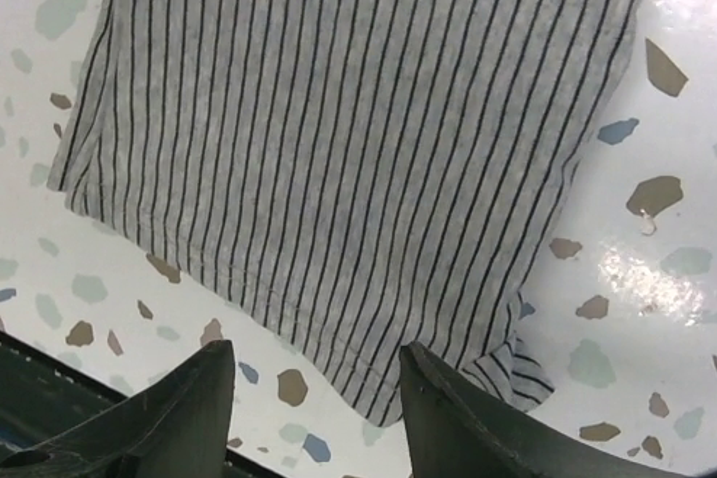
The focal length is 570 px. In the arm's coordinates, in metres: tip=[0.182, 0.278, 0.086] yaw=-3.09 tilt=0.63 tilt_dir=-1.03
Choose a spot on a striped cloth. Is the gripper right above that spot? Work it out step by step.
Striped cloth: pixel (331, 119)
Where the gripper would land: (375, 276)
Gap right in the picture ~ -0.018 m
Gap up in the picture ~ 0.055 m
Picture right, in the arm's axes = (cos(yaw), sin(yaw)) = (cos(-3.09), sin(-3.09)) = (-0.999, -0.052)
Picture up, in the arm's axes = (-sin(yaw), cos(yaw)) = (0.052, -0.999)
Move = gap right * picture right + gap up * picture up = -0.018 * (-0.999, -0.052) + 0.055 * (0.052, -0.999) = (0.021, -0.054) m
New position = tip + move = (0.182, 0.278) + (0.021, -0.054) = (0.203, 0.224) m
Distance to move = sqrt(0.021**2 + (-0.054)**2) = 0.058 m
Lined up (within 0.02 m)? 0.058 >= 0.02, so no
